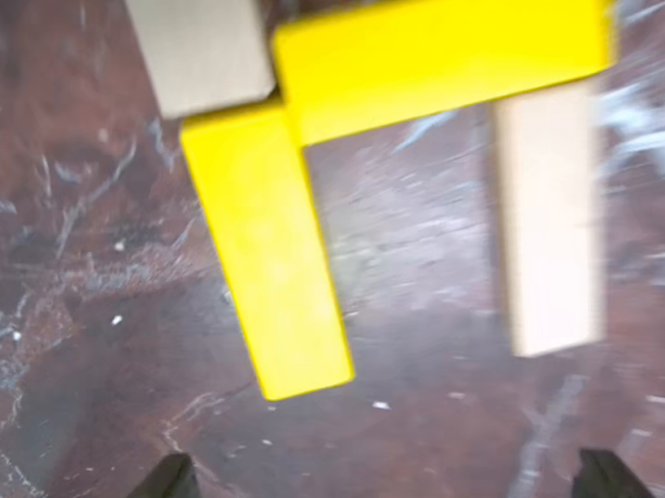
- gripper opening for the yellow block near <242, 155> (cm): 3.0
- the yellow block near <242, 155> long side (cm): 9.2
